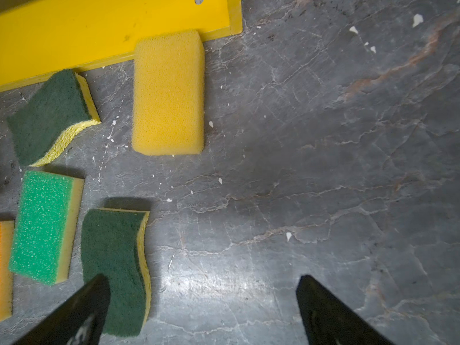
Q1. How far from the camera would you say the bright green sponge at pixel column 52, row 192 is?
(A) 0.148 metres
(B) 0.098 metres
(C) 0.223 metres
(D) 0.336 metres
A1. (C) 0.223 metres

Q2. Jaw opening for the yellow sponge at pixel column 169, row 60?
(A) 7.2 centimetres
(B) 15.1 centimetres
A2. (A) 7.2 centimetres

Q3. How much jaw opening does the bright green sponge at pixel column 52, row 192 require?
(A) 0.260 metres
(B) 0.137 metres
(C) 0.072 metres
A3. (C) 0.072 metres

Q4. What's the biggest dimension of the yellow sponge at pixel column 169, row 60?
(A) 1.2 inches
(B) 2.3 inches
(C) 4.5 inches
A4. (C) 4.5 inches

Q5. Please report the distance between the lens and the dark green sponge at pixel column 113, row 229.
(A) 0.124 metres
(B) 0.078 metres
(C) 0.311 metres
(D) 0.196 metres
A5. (D) 0.196 metres

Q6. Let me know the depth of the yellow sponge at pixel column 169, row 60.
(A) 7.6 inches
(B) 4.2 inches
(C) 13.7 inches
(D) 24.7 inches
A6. (A) 7.6 inches

